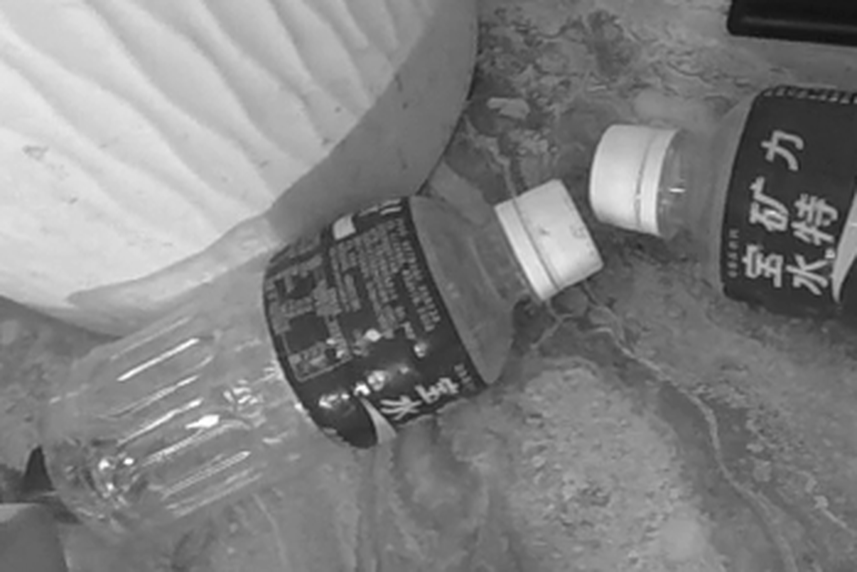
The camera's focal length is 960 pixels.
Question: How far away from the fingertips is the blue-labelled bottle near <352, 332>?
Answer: Approx. 166 mm

